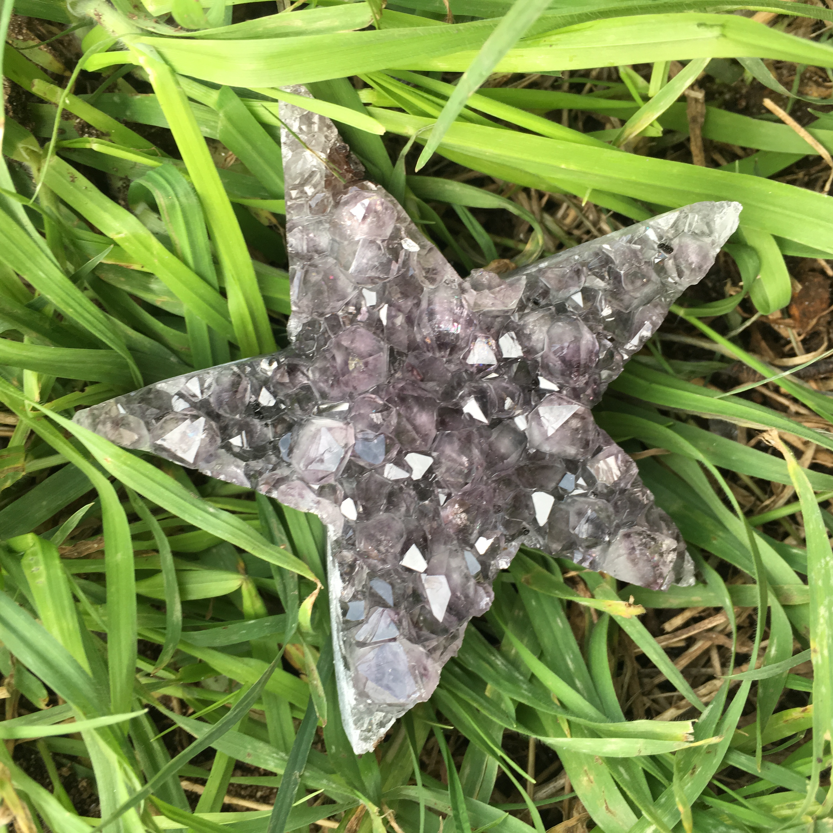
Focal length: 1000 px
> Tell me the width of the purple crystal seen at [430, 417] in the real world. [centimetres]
Around 10.2cm across.
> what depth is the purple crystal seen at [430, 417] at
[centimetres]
It's roughly 16.7cm from the lens.
